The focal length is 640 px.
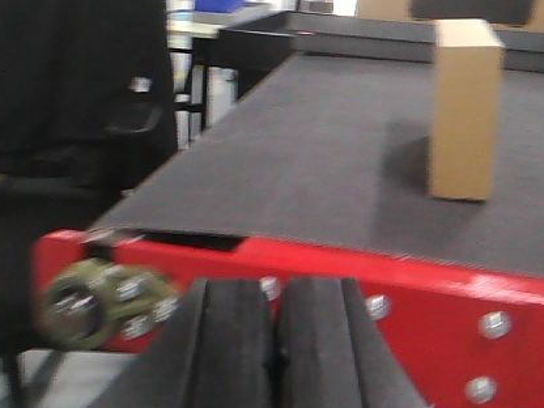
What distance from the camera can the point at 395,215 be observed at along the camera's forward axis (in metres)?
0.56

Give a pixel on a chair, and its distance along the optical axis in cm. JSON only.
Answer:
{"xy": [17, 111], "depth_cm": 139.3}

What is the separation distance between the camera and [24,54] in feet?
4.49

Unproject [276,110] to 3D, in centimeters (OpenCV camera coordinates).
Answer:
(0.7, -12.4, 85.1)

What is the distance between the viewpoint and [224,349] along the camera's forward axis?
0.09 m

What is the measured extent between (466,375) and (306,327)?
1.272 ft

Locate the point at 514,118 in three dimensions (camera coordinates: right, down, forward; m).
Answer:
(0.329, -0.116, 0.873)

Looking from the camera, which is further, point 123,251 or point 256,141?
point 256,141

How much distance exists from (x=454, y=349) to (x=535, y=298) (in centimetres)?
6.3

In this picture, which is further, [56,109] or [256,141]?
[56,109]

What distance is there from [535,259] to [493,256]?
0.03m

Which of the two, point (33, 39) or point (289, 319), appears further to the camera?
point (33, 39)

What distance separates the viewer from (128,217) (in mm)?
523

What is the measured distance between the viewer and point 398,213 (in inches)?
22.07

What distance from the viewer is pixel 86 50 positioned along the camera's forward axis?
1371mm

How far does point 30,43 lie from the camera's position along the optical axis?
1.36m

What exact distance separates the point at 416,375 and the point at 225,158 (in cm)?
31.3

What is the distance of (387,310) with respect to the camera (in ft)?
1.47
